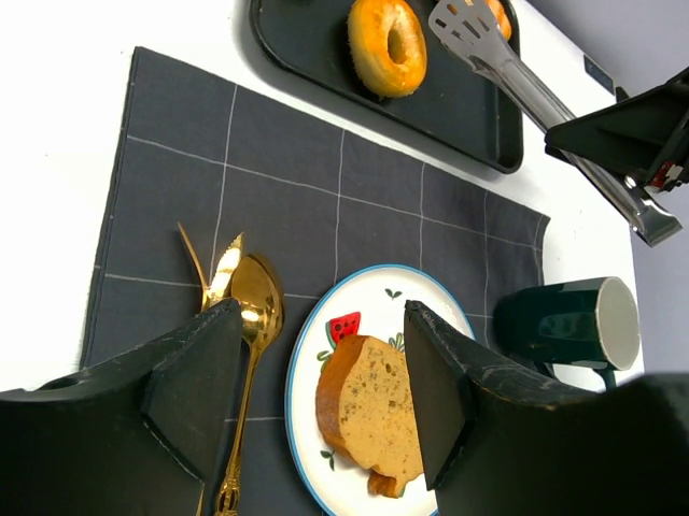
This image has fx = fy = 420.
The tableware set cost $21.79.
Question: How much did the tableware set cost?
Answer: It cost $21.79.

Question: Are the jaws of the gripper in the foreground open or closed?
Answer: The gripper is open.

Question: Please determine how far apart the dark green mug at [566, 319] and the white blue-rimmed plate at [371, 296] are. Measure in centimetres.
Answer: 18.5

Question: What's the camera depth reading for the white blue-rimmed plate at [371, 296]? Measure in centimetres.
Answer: 35.0

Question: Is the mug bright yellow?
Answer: No, the mug is dark green.

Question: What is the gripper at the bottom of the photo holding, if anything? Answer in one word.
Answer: Nothing

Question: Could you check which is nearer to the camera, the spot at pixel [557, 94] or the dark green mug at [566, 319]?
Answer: dark green mug at [566, 319]

